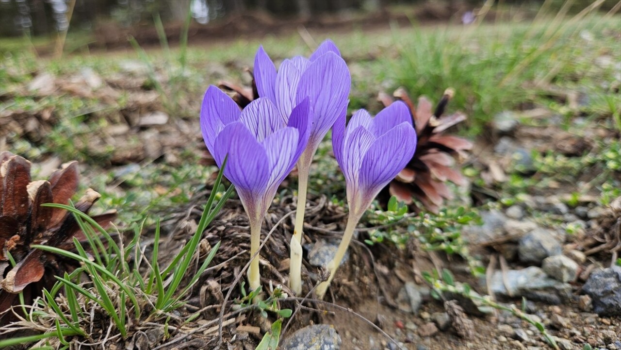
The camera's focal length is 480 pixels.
(1) Which of the gray stone at (529,285) and the purple crocus flower at (323,114) is at the greater distance from the camera?
Solution: The more distant is the gray stone.
(2) Which of pixel (486,191) and the cluster of purple flowers is at the greater distance from the camera?
Solution: The more distant is pixel (486,191).
(3) Which of pixel (382,294) and pixel (233,272) is at the greater distance from the camera?
Solution: The more distant is pixel (382,294).
(4) distance from camera to pixel (526,208), in millimeters? A rough figure will do.
Solution: Approximately 337 mm.
(5) How far does the cluster of purple flowers at (299,139) sit from the gray stone at (529,285), in millimeters? A rough figure will do.
Solution: approx 173 mm
